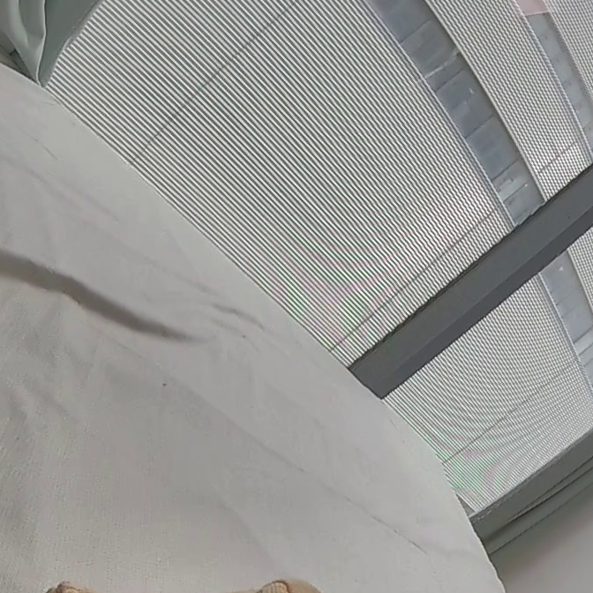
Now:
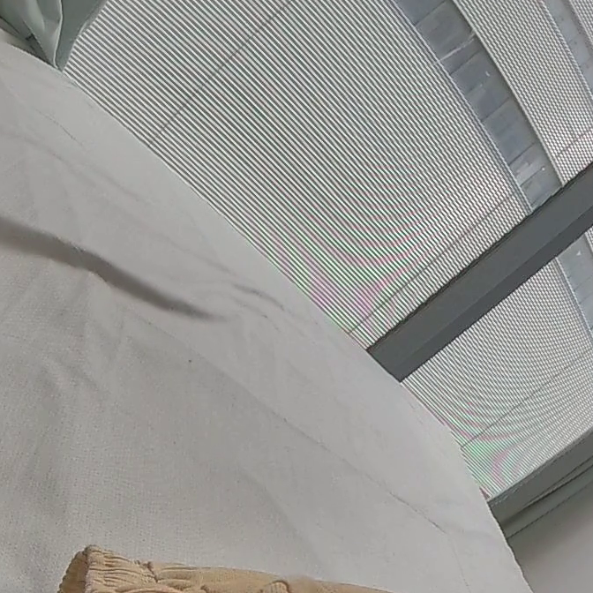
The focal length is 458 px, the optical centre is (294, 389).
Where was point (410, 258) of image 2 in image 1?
[392, 276]
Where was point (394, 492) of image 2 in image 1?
[372, 513]
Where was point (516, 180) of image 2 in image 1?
[499, 196]
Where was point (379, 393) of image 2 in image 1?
[359, 411]
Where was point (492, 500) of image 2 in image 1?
[474, 517]
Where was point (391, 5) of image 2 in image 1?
[373, 25]
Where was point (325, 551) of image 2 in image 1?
[300, 575]
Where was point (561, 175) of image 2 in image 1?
[544, 190]
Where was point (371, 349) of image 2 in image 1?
[352, 367]
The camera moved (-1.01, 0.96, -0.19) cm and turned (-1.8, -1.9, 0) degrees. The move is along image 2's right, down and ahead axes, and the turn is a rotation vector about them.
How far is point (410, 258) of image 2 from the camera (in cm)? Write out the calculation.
Match in image 1: (392, 276)
Lens distortion: small
Without the rotation = (392, 276) rotated by (1.8, 1.9, 0) degrees = (409, 260)
Disparity in y = 260 − 258 = 2 px, too small to triangulate
Estimated depth ≈ 137.7 cm
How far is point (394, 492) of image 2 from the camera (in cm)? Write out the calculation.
Match in image 1: (372, 513)
Lens distortion: small
Without the rotation = (372, 513) rotated by (1.8, 1.9, 0) degrees = (387, 498)
Disparity in x = 387 − 394 = -7 px, too small to triangulate
Estimated depth ≈ 71.6 cm
